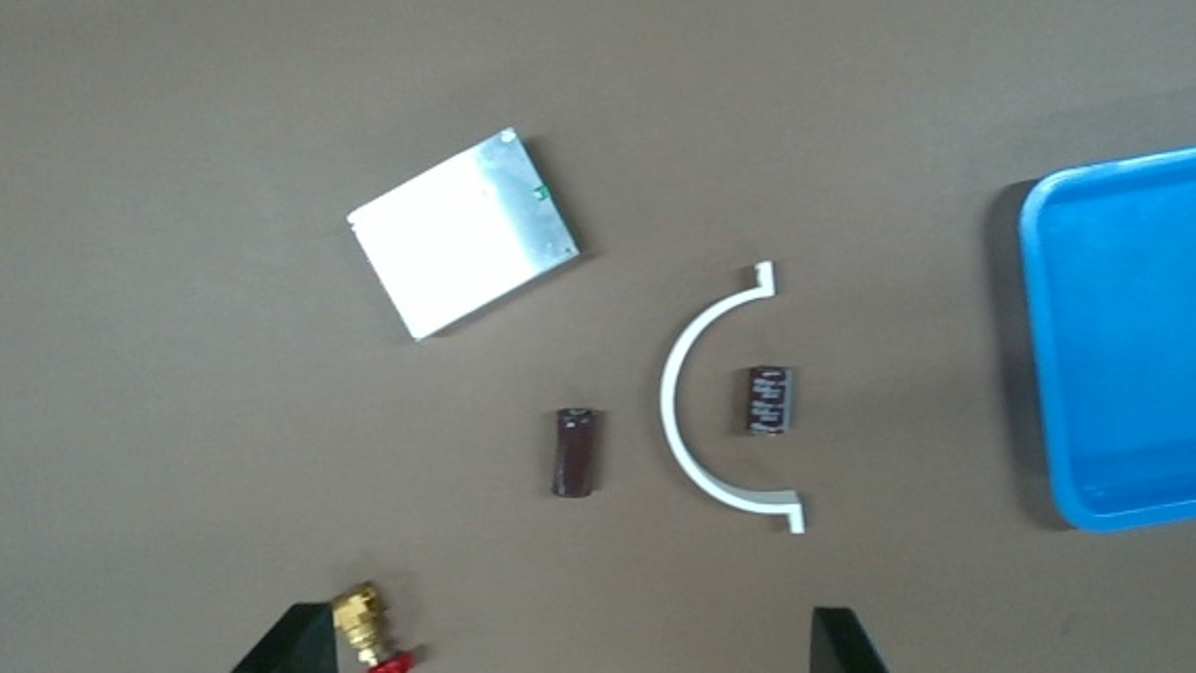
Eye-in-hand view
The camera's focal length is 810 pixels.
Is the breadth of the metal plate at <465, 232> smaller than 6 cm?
No.
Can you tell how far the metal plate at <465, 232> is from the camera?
~55.8 cm.
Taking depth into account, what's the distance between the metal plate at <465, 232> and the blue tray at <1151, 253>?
~50.0 cm.
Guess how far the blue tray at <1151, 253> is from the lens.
~59.2 cm.
